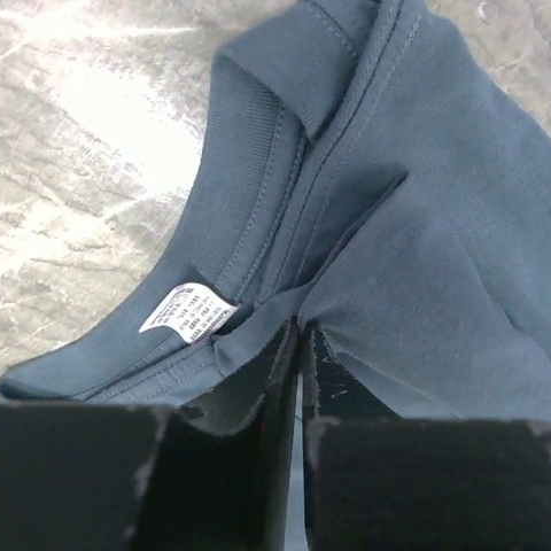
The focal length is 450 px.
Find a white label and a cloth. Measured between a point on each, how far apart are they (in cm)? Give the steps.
White label: at (189, 312), depth ≈ 16.5 cm
Cloth: at (402, 287), depth ≈ 15.1 cm
Difference across the image ≈ 7.6 cm
Depth difference = 16.5 − 15.1 = 1.4 cm
Distance = √(difference across the image² + depth difference²) = √(7.6² + 1.4²) = 7.7 cm
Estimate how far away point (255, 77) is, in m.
0.129
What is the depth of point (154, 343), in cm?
17.4
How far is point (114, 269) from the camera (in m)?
0.162
